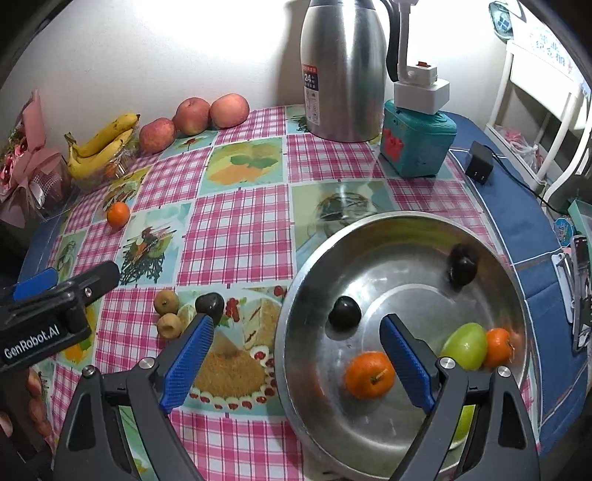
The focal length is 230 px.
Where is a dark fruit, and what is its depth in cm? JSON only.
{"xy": [346, 314], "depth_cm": 16.6}
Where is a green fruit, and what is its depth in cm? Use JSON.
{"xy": [465, 346], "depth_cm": 12.4}
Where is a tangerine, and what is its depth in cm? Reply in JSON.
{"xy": [369, 378], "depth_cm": 13.1}
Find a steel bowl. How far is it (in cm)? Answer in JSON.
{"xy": [387, 261], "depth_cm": 20.2}
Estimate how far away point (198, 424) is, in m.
0.142
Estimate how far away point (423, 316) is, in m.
0.175
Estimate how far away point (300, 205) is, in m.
0.248
